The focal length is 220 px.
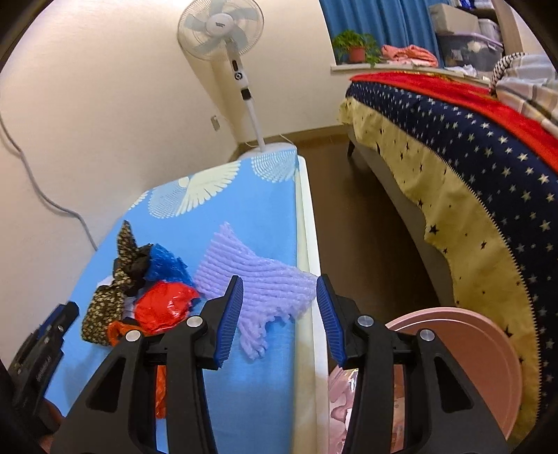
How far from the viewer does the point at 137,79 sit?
1.542 ft

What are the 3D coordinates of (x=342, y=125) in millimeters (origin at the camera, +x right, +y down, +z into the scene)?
(440, -715, 1316)

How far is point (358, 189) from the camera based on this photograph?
0.91 metres

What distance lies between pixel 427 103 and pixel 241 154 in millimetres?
1256

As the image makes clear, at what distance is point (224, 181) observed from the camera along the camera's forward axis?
42.4 centimetres

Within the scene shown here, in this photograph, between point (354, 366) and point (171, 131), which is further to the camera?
point (171, 131)

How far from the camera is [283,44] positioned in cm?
94.4

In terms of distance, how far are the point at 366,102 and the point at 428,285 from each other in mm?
594

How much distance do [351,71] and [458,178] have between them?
127.4 cm

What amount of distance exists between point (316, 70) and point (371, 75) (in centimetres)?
63.3

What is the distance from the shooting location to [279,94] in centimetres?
117.8

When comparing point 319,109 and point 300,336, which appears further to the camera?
point 319,109

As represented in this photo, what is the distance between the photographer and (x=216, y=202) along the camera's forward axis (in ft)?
1.23

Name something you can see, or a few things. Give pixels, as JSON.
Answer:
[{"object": "bedspread", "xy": [470, 146]}]

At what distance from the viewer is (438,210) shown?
27.7 cm

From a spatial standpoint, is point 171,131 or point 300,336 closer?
point 300,336

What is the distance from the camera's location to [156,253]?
23.1 centimetres

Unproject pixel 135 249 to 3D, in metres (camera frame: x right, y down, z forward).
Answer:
(-0.185, 0.025, 0.231)
